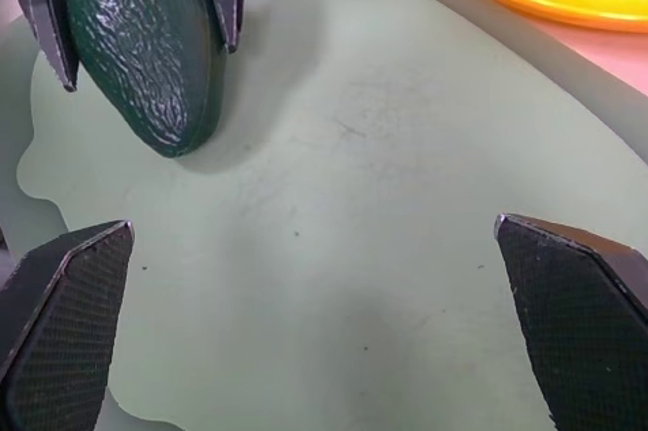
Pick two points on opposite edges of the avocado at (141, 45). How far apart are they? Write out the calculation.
Actual size ≈ 5.2 cm
Endpoints: (82, 63), (217, 22)
Size in pixels = sqrt((217 - 82)^2 + (63 - 22)^2) = 141 px
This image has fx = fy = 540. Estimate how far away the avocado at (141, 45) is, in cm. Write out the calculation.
Depth = focal length * actual size / size in pixels = 540 * 5.2 / 141 = 19.9 cm
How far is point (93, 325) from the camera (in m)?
0.080
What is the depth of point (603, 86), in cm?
19.2
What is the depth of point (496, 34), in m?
0.212
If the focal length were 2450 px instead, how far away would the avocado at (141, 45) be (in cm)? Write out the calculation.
Depth = focal length * actual size / size in pixels = 2450 * 5.2 / 141 = 90.4 cm
